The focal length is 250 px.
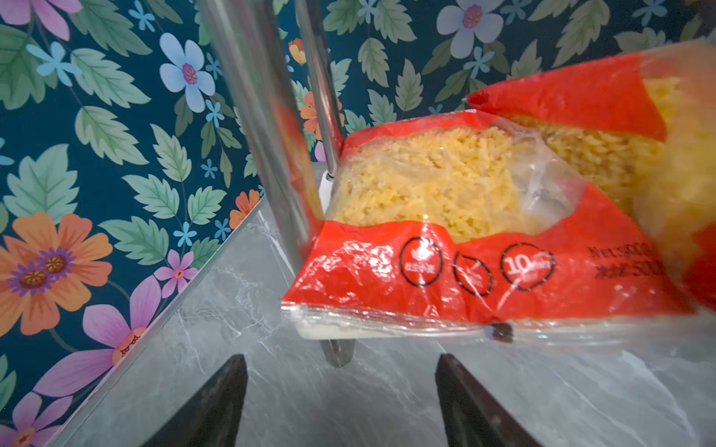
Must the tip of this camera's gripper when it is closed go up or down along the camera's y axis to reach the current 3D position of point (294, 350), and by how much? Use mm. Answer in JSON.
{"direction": "down", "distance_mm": 44}

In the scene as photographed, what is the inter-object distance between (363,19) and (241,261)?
380 millimetres

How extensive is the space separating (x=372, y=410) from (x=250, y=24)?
7.79 inches

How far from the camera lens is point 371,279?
115 millimetres

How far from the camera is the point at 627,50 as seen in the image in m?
0.330

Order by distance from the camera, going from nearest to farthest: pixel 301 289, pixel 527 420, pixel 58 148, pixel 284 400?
pixel 301 289 < pixel 527 420 < pixel 284 400 < pixel 58 148

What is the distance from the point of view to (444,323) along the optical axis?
11.4cm

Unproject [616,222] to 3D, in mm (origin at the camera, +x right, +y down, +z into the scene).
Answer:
(124, -2, 113)

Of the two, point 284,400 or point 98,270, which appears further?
point 98,270

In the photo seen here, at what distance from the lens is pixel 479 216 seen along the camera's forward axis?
0.455ft

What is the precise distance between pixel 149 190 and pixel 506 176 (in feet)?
1.230

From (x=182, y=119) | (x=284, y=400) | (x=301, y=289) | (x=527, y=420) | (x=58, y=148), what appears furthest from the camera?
(x=182, y=119)

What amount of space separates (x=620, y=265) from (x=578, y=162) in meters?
0.075

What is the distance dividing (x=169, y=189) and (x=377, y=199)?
0.314 meters

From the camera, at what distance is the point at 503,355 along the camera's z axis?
0.177 metres

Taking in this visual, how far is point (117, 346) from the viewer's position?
274mm

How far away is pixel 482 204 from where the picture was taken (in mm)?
146

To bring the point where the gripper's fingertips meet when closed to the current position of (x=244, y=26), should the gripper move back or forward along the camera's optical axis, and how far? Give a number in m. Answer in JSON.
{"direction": "back", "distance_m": 0.019}

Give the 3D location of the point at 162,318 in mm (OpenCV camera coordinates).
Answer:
(-186, 89, 256)

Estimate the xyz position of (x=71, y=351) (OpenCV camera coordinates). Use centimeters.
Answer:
(-26.1, 11.2, 23.9)

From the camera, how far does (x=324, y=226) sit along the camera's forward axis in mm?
123

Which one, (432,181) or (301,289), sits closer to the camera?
(301,289)

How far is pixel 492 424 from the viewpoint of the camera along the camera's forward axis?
6.2 cm

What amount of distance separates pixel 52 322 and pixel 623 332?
1.335 feet

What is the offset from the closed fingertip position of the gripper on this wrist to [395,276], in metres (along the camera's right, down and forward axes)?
(0.024, -0.029, 0.021)

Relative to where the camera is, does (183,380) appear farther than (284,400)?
Yes

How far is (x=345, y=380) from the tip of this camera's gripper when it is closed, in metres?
0.101
